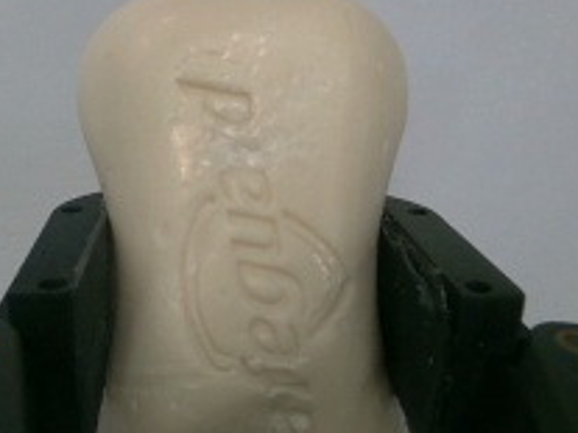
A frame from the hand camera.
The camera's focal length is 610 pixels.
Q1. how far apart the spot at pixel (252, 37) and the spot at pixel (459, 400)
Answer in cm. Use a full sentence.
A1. The estimated distance from the spot at pixel (459, 400) to the spot at pixel (252, 37) is 5.3 cm.

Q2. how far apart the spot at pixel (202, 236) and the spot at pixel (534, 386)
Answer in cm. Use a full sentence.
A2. The estimated distance from the spot at pixel (534, 386) to the spot at pixel (202, 236) is 4.2 cm.

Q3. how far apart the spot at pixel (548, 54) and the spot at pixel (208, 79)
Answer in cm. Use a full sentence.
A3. The estimated distance from the spot at pixel (208, 79) to the spot at pixel (548, 54) is 13.1 cm.

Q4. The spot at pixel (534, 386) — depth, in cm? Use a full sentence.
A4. The picture puts the spot at pixel (534, 386) at a depth of 7.2 cm.

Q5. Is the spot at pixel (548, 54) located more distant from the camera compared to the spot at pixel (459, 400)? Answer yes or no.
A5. yes

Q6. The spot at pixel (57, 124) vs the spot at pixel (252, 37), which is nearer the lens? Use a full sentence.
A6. Comparing how far the spot at pixel (57, 124) and the spot at pixel (252, 37) are from the camera, the nearer is the spot at pixel (252, 37).

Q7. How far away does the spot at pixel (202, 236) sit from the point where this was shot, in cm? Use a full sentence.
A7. The picture puts the spot at pixel (202, 236) at a depth of 7.6 cm.

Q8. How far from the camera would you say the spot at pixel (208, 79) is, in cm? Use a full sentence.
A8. Seen from the camera, the spot at pixel (208, 79) lies at a depth of 7.7 cm.

